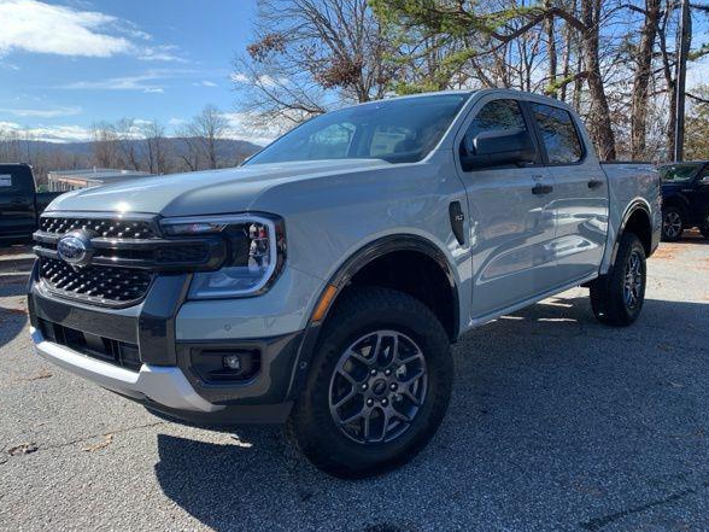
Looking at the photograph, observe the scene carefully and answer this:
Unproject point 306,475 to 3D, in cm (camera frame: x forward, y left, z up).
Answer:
(277, 23, -103)

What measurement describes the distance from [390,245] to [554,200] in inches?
71.5

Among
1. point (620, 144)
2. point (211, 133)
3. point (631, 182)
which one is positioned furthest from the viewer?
point (211, 133)

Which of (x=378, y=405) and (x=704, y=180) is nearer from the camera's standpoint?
(x=378, y=405)

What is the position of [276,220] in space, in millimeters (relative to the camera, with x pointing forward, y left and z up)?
(2218, 307, 181)

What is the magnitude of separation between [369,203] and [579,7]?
58.4 feet

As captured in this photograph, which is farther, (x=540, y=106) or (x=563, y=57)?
(x=563, y=57)

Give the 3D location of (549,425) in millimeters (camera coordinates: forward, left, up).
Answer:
(3264, -1128, -922)

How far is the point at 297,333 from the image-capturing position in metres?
2.27

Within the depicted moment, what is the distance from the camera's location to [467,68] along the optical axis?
18.0m

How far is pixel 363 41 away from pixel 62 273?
2250 cm

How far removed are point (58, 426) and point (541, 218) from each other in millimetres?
3355

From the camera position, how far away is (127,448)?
3.13 m

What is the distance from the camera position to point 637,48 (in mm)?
18563

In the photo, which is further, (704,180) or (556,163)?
(704,180)

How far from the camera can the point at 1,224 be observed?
12573 millimetres

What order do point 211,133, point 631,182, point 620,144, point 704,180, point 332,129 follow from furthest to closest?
point 211,133
point 620,144
point 704,180
point 631,182
point 332,129

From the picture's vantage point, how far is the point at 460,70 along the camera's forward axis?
55.2 feet

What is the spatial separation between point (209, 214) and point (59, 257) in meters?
0.92

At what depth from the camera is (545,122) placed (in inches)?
169

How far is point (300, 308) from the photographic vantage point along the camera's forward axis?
226 cm

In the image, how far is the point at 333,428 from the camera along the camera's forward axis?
249cm

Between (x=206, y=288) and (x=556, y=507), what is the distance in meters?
1.76
